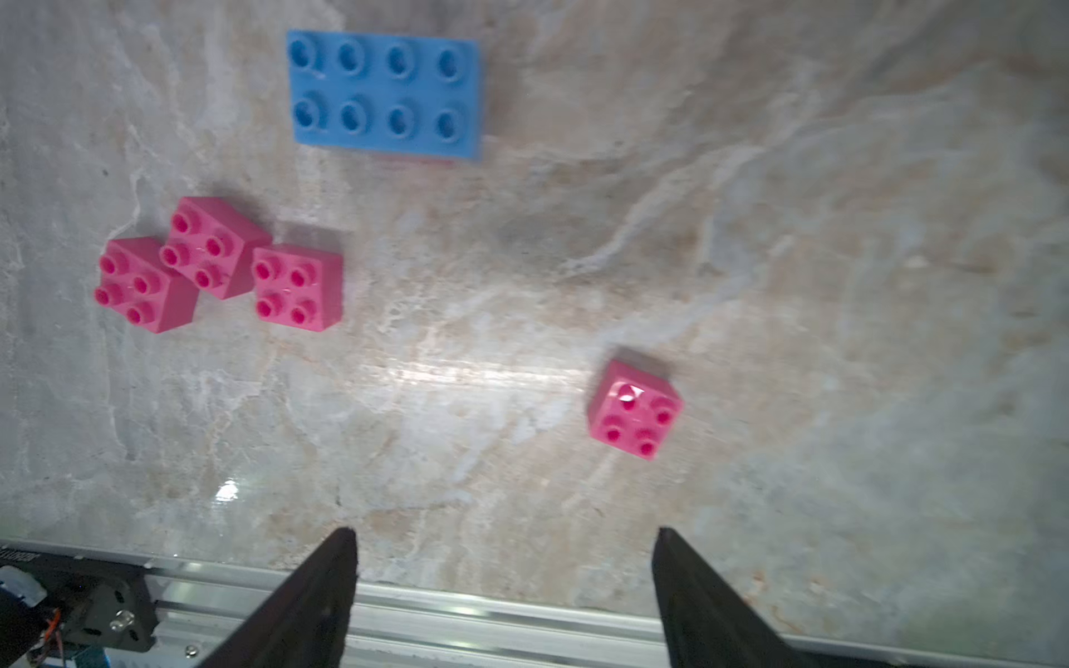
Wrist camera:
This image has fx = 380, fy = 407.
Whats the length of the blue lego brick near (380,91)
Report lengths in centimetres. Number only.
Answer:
6.5
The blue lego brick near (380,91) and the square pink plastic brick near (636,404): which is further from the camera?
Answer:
square pink plastic brick
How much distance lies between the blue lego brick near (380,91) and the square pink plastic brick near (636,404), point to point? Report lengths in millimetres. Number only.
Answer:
148
